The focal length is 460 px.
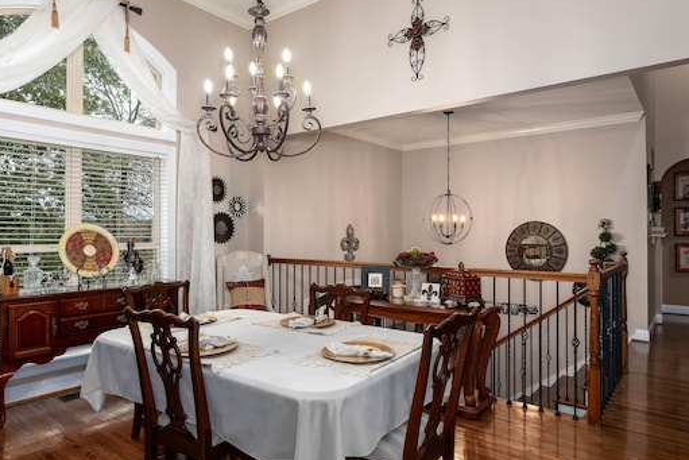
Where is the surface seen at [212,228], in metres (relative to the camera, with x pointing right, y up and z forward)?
(-1.35, 0.02, 4.73)

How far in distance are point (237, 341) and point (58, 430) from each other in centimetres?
174

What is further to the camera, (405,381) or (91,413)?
(91,413)

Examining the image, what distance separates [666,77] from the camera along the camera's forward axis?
270 inches

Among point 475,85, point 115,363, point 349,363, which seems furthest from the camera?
point 475,85

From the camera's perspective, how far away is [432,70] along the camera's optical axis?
12.9 feet

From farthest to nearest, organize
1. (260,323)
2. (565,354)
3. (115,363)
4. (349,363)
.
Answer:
(565,354)
(260,323)
(115,363)
(349,363)

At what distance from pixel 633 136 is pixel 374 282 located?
404 cm

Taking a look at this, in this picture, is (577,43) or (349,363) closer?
(349,363)

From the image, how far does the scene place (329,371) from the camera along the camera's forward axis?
2.01 m

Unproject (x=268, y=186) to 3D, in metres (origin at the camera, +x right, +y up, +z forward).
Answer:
(-0.88, 0.50, 5.38)

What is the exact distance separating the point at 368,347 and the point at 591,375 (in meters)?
1.99

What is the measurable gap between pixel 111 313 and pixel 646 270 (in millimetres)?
5886

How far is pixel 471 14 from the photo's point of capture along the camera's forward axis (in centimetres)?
369

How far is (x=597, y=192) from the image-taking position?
6.03 m

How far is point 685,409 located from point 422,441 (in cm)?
276

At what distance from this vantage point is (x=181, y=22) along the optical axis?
15.2 ft

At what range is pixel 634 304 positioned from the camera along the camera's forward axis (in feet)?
19.1

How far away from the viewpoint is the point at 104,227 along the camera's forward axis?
13.7 feet

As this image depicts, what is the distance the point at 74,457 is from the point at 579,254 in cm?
595

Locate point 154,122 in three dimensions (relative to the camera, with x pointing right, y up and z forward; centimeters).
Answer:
(-187, 106, 452)

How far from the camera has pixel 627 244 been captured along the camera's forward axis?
5811 mm

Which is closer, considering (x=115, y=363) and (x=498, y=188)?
(x=115, y=363)
